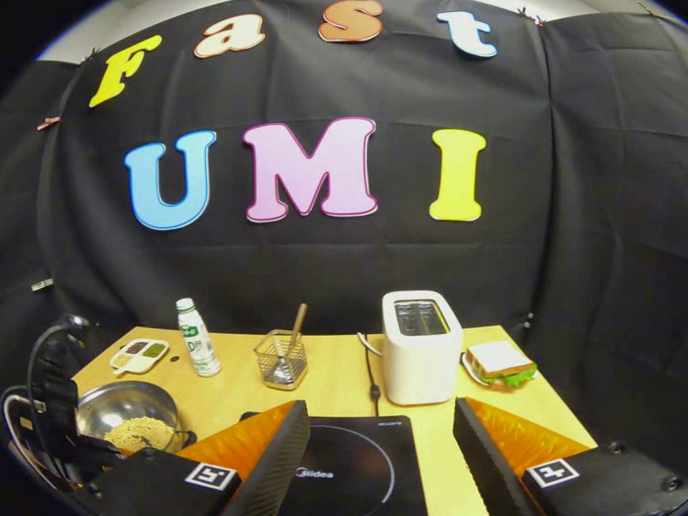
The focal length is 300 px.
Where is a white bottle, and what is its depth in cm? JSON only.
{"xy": [197, 338], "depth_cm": 53.8}
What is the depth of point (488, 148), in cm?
81.3
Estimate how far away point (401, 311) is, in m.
0.570
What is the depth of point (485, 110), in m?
0.773
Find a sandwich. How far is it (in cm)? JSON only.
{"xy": [499, 364], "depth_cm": 51.6}
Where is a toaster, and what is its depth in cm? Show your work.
Location: (421, 327)
Opposite edges: (384, 348), (460, 346)
Size in pixels = sqrt((460 - 384)**2 + (348 - 346)**2) = 76 px
Actual size ~ 12.2 cm
Distance = focal length * actual size / size in pixels = 300 * 12.2 / 76 = 48.2 cm
